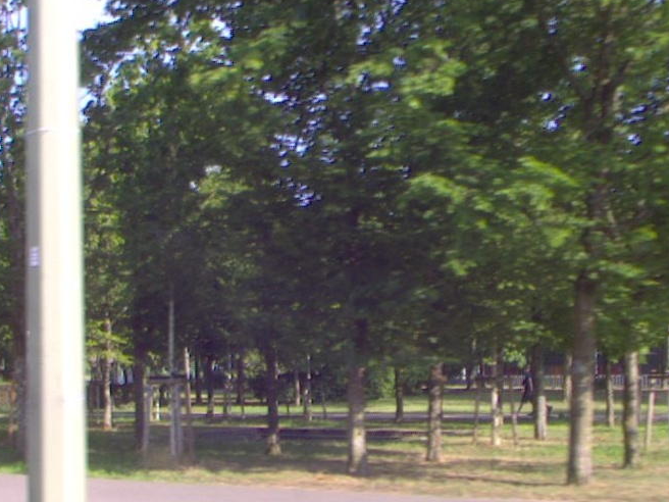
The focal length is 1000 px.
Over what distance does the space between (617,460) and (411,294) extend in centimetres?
639

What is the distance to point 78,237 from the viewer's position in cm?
746

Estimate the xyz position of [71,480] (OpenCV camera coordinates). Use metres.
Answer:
(-1.96, 1.62, 7.20)

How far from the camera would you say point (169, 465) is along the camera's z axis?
45.3 feet

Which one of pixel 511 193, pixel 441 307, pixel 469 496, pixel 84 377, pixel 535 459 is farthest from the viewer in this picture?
pixel 535 459

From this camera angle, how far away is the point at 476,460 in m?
15.8

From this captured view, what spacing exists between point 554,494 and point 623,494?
0.83 meters

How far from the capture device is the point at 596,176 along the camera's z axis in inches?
455

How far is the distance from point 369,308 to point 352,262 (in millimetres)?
899

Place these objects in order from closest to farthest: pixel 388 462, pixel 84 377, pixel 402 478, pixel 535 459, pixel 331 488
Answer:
pixel 84 377 < pixel 331 488 < pixel 402 478 < pixel 388 462 < pixel 535 459

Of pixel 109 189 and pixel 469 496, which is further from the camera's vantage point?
pixel 109 189

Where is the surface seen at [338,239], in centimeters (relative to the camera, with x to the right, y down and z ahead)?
(3, -12, 1193)

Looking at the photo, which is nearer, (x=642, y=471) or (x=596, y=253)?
(x=596, y=253)

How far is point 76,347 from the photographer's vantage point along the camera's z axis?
739cm

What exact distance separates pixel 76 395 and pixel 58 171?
160cm

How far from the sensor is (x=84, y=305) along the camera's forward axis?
7.45 metres

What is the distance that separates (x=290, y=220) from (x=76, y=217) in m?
5.24

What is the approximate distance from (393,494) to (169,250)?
18.5 feet

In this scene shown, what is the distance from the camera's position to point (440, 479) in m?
12.5

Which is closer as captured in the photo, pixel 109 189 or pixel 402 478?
pixel 402 478

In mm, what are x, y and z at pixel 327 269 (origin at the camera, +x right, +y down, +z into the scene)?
(-105, 246, 13219)

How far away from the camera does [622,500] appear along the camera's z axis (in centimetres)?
1029

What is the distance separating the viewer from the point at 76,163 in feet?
24.8
